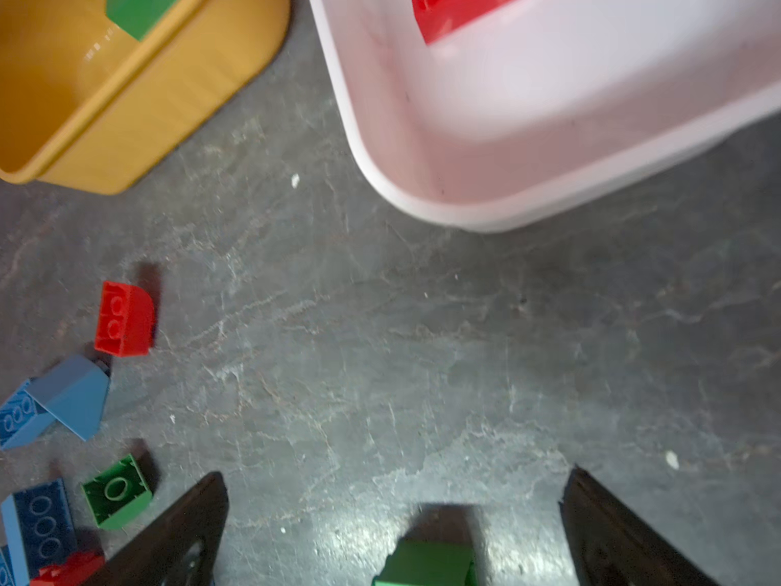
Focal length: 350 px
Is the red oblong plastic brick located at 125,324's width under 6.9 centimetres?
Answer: yes
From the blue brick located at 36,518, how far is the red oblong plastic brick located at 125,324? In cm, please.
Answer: 18.0 centimetres
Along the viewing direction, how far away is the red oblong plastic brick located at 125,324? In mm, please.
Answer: 242 millimetres
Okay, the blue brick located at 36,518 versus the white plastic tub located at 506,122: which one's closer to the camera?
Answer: the white plastic tub
